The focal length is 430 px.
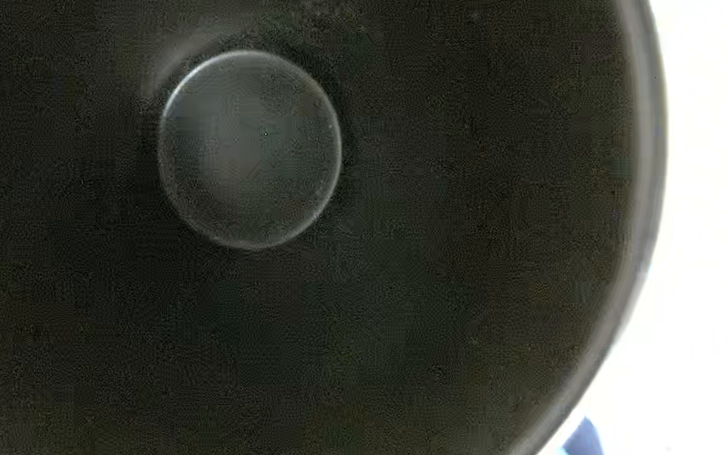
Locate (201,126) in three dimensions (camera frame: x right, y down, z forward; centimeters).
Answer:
(-5.4, -3.2, 13.7)

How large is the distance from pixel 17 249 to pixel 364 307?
0.069 m

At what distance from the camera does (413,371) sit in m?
0.078

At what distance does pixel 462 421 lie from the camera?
0.066 meters

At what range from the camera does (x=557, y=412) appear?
0.060 metres

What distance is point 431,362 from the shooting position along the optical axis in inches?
3.05

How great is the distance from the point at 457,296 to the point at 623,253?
1.13 inches

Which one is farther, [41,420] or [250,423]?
[250,423]

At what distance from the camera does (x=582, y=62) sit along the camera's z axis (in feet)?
0.195

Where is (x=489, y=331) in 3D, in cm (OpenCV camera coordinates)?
(1.9, 1.5, 7.3)

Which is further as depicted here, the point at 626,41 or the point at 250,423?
the point at 250,423

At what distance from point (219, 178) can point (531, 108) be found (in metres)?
0.103

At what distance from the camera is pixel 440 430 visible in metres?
0.067

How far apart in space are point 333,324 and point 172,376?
37 millimetres

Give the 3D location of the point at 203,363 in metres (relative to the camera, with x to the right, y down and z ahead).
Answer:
(-0.034, 0.027, 0.087)

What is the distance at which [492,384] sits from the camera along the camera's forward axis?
67 mm

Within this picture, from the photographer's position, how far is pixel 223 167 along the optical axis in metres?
0.141

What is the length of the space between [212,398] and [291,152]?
8.5 cm

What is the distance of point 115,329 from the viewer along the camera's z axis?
0.255ft

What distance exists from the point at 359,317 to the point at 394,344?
14 mm
